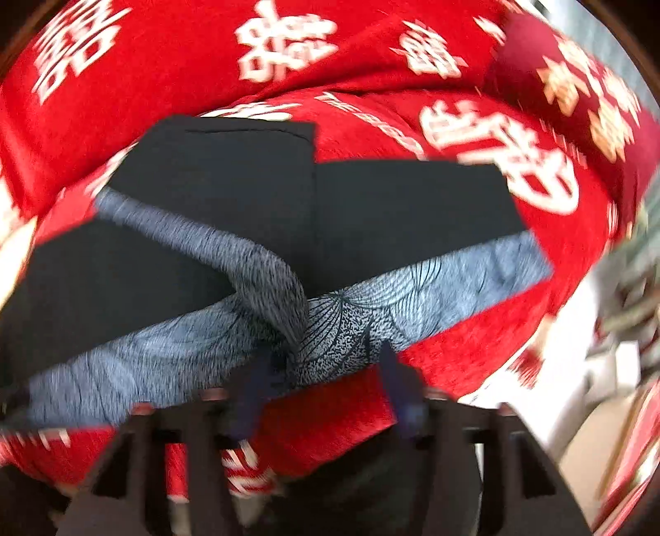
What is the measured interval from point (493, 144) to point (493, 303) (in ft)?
0.940

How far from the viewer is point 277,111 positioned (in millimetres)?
318

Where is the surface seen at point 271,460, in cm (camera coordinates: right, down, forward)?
(-3.3, 10.9, 12.5)

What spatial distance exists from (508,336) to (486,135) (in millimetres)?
322

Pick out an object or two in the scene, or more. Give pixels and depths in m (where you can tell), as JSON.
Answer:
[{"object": "pants", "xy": [395, 205], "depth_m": 0.182}, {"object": "patterned strip", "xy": [280, 288]}]

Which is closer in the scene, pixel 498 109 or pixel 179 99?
pixel 179 99

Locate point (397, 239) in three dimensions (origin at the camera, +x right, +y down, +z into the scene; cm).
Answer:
(5.0, -2.9, 16.9)

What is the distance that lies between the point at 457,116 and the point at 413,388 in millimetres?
455

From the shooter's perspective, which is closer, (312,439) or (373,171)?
(312,439)

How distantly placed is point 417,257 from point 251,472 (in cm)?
18.1

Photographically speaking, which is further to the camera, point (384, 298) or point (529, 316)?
point (529, 316)

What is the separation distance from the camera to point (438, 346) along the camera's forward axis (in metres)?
0.149

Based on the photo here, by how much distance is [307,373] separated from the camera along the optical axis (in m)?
0.134

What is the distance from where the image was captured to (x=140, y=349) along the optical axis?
119 mm

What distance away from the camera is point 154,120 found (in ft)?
1.016

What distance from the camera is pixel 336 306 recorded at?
145 millimetres

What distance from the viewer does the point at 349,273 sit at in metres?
0.155

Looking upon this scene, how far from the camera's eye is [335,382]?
13.9 cm
